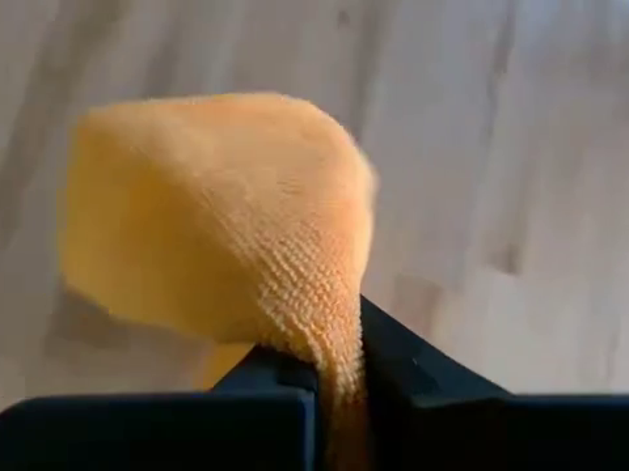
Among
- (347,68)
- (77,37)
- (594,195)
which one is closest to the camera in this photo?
(77,37)

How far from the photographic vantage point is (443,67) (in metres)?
0.280

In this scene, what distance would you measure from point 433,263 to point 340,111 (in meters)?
0.109

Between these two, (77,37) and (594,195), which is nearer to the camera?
(77,37)

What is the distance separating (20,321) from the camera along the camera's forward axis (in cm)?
19.7

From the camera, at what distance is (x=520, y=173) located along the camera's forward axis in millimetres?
293

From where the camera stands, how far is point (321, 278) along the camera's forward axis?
0.267 ft

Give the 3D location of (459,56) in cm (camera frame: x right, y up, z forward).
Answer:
(9.5, 11.8, 28.4)

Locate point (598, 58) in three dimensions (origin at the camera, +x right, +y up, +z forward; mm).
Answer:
(210, 132, 321)

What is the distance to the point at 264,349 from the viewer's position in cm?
7.2

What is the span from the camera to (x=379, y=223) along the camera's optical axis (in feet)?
0.848

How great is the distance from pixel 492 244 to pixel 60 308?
0.837 feet

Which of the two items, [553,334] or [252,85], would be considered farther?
[553,334]

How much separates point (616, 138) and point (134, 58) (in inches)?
13.21

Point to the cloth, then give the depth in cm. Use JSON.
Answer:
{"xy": [222, 224], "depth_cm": 8.8}

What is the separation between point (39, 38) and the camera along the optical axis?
208mm

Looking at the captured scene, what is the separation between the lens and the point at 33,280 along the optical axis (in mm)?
200

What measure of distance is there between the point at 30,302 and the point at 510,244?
283mm
